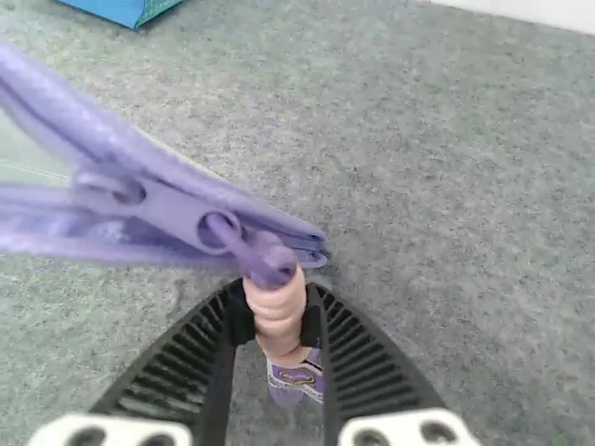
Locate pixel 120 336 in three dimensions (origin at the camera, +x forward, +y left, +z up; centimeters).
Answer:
(24.9, 11.0, -6.7)

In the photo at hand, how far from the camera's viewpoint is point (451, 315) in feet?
0.769

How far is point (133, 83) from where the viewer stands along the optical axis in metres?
0.381

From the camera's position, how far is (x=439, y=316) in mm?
235

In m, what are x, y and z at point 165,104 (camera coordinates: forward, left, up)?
(0.360, 0.121, 0.102)

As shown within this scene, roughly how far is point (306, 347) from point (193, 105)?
28.5 cm

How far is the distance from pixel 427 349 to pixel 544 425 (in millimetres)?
62

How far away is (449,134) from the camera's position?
308mm

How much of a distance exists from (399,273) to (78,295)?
0.660 ft

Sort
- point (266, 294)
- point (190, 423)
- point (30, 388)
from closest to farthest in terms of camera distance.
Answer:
point (190, 423)
point (266, 294)
point (30, 388)

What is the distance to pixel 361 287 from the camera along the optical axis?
0.818 feet

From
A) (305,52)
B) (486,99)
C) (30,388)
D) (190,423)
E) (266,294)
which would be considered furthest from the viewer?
(305,52)

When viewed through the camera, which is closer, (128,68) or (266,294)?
(266,294)

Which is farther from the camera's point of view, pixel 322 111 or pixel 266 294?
pixel 322 111

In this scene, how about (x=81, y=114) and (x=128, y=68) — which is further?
(x=128, y=68)

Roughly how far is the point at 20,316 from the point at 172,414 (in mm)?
241

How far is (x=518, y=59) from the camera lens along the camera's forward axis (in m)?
0.344

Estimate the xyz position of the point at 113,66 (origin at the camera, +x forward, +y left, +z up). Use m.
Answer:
(0.398, 0.182, 0.149)

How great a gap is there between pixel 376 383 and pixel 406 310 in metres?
0.158

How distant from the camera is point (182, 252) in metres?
0.104

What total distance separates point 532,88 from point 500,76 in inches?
1.02

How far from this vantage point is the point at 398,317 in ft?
0.778

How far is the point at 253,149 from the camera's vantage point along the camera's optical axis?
321 mm
